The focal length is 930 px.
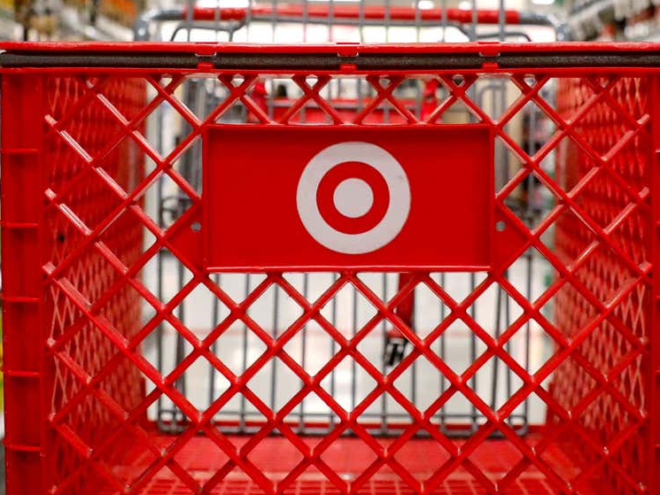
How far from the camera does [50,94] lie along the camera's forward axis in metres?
1.12

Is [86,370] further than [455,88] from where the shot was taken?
Yes

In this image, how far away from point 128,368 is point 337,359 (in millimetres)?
794

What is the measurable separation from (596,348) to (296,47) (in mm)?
769

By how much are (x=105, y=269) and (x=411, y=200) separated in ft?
2.03

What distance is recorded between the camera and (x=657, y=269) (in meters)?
1.11

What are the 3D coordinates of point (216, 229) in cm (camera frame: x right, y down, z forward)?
(-13, -2, 111)

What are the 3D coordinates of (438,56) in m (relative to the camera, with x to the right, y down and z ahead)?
(0.13, -0.22, 1.07)

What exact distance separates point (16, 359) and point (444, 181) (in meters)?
0.56

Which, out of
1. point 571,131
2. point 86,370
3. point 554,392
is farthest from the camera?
point 554,392

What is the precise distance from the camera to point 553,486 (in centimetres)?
116

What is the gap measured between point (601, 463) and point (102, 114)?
0.93 meters

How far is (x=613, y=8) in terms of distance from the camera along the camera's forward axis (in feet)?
15.3

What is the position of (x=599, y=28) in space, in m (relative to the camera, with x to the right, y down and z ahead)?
(1.44, -1.17, 4.89)

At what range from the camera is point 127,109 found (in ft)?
5.25

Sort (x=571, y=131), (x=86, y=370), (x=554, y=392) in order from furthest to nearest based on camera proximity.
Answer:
(x=554, y=392) > (x=86, y=370) > (x=571, y=131)

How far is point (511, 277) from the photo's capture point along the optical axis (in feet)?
24.0

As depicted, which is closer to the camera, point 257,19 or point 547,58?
point 547,58

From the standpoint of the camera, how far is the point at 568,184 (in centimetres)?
171

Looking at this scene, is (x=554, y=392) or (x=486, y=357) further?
(x=554, y=392)

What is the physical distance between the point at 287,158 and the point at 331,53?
136 mm

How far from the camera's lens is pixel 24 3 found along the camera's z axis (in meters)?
3.76

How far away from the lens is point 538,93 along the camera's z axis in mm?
1069
